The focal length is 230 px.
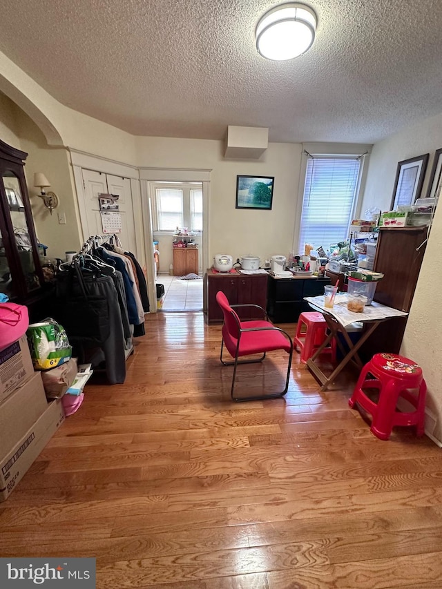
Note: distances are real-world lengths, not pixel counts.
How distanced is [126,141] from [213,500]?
3803 millimetres

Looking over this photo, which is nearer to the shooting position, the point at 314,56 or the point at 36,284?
the point at 314,56

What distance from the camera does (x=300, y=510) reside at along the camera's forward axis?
3.89 feet

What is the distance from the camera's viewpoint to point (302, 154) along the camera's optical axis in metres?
3.39

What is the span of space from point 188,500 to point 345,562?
0.76 metres

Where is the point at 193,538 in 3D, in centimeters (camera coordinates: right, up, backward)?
(-13, -115, -108)

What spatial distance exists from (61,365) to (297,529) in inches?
67.7

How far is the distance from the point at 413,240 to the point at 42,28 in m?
2.86

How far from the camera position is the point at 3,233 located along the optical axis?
5.49 feet

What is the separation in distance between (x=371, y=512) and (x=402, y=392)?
928mm

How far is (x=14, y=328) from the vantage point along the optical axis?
127 centimetres

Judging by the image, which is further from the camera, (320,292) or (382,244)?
(320,292)

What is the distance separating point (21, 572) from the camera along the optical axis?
958 mm

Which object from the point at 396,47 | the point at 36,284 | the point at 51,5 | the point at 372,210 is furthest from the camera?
the point at 372,210

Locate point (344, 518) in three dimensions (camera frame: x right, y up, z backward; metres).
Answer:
(0.62, -1.12, -1.15)

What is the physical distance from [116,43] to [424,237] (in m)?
2.49

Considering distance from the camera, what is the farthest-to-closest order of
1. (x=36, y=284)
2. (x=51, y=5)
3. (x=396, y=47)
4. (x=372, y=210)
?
(x=372, y=210) > (x=36, y=284) > (x=396, y=47) > (x=51, y=5)

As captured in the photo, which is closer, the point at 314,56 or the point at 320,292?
the point at 314,56

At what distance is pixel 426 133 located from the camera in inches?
98.0

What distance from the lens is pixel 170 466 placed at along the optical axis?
1.39 metres

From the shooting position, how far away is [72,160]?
248 centimetres

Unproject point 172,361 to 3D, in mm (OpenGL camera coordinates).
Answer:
(-523, -720, -2469)

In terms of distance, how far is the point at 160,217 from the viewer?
674 centimetres
